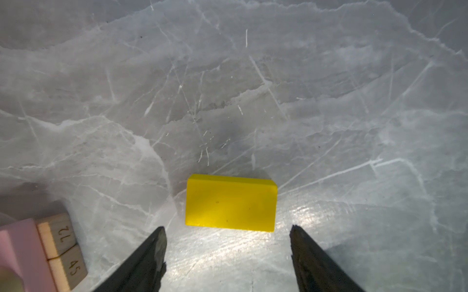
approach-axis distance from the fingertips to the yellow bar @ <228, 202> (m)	0.019
